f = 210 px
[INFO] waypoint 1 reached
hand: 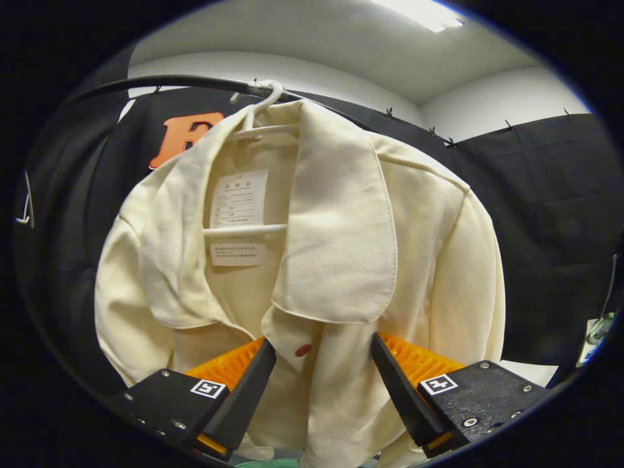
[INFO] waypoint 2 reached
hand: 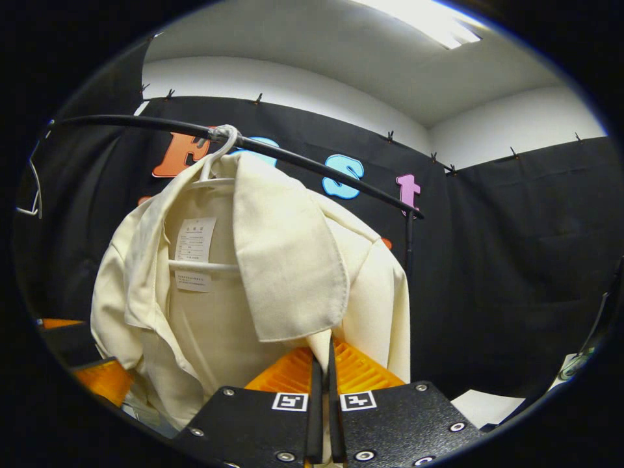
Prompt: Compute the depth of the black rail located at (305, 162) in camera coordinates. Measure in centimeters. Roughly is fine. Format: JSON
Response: {"answer_cm": 30}

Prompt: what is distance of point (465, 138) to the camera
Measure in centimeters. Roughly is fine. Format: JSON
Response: {"answer_cm": 139}

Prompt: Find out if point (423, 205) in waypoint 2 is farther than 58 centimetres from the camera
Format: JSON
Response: {"answer": true}

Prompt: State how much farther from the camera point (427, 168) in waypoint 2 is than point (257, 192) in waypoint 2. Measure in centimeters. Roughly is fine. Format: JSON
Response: {"answer_cm": 96}

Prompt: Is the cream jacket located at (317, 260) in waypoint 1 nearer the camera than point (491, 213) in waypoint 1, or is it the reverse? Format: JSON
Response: {"answer": "cream jacket located at (317, 260) in waypoint 1"}

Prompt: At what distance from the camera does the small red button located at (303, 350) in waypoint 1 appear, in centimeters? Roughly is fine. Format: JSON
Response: {"answer_cm": 12}

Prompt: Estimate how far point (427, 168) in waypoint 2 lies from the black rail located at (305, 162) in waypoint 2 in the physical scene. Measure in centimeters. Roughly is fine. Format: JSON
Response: {"answer_cm": 116}

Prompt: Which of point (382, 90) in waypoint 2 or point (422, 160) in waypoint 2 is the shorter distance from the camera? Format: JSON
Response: {"answer": "point (422, 160) in waypoint 2"}

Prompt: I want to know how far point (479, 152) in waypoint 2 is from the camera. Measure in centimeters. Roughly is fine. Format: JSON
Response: {"answer_cm": 124}

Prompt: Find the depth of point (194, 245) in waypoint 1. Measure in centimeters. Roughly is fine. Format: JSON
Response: {"answer_cm": 13}

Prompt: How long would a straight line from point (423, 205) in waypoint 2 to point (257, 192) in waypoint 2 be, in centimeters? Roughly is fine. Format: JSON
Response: {"answer_cm": 114}

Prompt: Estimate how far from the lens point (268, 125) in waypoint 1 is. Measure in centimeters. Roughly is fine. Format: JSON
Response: {"answer_cm": 18}

